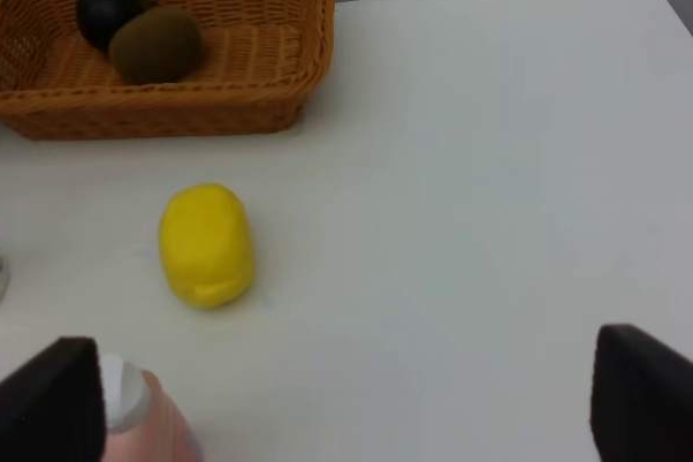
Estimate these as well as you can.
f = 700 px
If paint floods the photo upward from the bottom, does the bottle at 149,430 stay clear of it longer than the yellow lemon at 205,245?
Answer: No.
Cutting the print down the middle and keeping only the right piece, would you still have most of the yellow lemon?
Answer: No.
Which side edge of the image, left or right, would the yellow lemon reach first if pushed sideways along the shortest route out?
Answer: Left.
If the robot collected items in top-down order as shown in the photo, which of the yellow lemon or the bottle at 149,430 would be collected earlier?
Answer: The yellow lemon.
